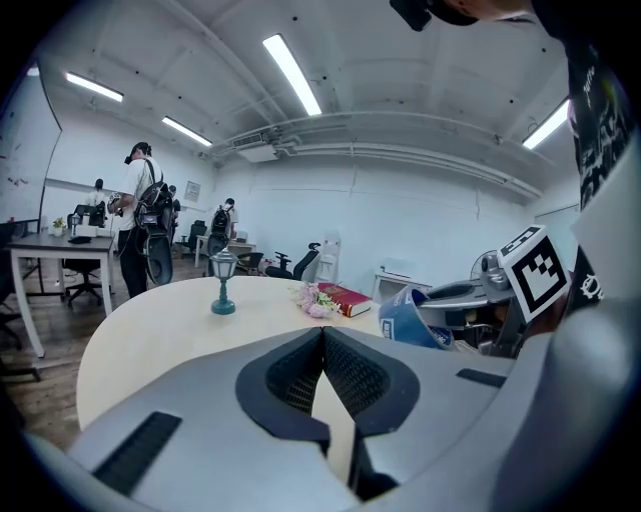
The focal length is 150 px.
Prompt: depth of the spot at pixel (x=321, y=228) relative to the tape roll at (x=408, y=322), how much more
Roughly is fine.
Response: 290cm

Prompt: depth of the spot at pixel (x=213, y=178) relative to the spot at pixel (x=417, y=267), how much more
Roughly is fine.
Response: 161cm

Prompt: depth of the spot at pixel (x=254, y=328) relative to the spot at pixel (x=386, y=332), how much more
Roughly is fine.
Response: 22cm

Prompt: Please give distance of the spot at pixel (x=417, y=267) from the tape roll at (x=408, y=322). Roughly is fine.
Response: 285cm

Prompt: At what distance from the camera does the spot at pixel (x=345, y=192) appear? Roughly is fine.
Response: 291cm

